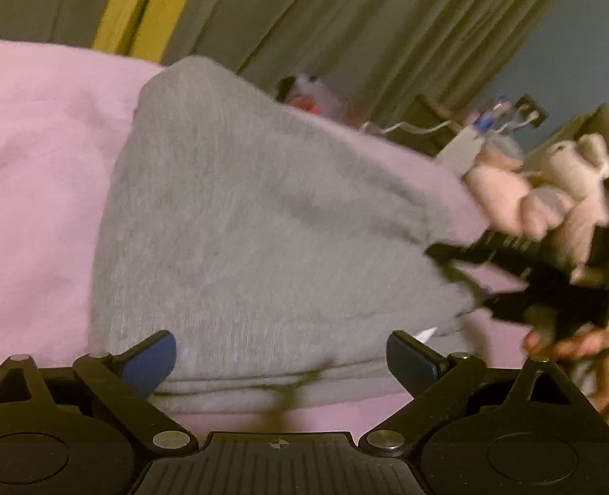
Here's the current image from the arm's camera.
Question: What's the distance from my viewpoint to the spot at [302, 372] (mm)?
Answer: Maybe 204 millimetres.

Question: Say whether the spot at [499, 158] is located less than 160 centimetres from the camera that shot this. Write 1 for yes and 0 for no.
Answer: 1

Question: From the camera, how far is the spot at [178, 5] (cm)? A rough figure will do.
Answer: The camera is 91 centimetres from the spot at [178, 5].

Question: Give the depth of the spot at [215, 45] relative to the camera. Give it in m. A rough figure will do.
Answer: 1.09 metres, roughly.

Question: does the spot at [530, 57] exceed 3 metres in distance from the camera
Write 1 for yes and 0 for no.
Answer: 0

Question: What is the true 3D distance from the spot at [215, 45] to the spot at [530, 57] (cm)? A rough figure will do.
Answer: I get 177 centimetres.

